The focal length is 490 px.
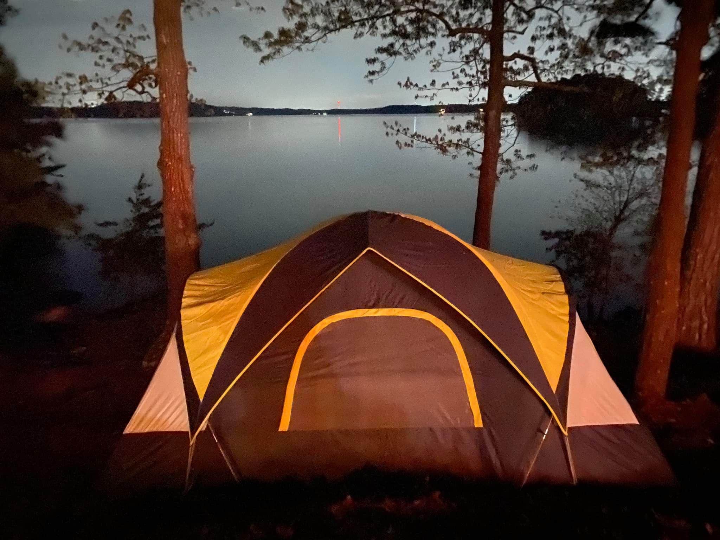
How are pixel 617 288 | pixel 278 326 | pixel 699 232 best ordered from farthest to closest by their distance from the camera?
pixel 617 288 > pixel 699 232 > pixel 278 326

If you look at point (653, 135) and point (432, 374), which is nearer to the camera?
point (432, 374)

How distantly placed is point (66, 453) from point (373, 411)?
2.74 m

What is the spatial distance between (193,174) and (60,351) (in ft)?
10.9

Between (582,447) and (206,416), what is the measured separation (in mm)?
2771

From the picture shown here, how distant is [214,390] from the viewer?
3570 millimetres

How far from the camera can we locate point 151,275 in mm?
12328

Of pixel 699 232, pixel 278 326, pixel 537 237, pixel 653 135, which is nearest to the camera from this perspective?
pixel 278 326

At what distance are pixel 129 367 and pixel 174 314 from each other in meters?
0.91

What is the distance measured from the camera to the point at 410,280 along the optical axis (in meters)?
3.66

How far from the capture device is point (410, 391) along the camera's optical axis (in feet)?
12.5

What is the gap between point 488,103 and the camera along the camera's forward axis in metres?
7.40

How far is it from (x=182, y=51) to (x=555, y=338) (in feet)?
16.0

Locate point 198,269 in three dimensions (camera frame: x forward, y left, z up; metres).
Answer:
(5.94, 1.95, 0.01)

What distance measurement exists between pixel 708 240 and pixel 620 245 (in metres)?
5.55

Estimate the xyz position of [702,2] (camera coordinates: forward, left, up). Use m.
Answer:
(3.88, -2.70, 2.11)

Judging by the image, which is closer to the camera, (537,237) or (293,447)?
(293,447)

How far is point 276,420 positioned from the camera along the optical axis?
375cm

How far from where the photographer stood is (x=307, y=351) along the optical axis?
3.75 m

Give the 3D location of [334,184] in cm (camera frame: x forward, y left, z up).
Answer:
(3203, 168, 557)

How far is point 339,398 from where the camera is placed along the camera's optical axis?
3.79 m

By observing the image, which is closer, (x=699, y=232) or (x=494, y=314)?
(x=494, y=314)

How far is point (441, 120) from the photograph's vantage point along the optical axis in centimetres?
909
